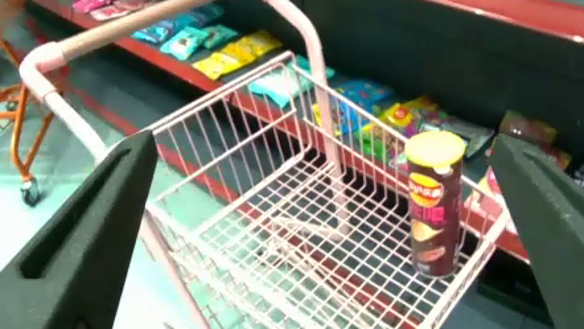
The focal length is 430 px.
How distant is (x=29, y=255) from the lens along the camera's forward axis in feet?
0.267

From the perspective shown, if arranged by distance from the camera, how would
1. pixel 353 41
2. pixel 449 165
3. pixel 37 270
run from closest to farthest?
pixel 37 270 → pixel 449 165 → pixel 353 41

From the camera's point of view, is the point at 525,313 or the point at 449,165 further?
the point at 525,313

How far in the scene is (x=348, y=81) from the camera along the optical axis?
3.720 ft

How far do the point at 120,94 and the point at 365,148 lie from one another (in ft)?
4.235

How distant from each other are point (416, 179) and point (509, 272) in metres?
0.767

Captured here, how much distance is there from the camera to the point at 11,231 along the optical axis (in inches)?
58.56

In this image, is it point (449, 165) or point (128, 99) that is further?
point (128, 99)

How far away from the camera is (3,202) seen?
1.585m

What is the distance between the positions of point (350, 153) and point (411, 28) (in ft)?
1.113

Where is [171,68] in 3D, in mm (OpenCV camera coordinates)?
(-351, -282, 1259)

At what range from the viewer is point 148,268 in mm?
1283

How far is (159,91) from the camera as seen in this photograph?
1.820m

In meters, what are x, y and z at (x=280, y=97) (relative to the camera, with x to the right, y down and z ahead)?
(-0.024, -0.164, 1.048)

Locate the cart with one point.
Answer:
(136, 20)

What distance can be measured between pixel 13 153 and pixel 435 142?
59.00 inches

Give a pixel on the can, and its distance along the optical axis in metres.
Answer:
[435,208], 0.525 metres

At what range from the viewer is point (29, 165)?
5.041 feet

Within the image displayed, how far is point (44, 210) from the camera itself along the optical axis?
1530mm
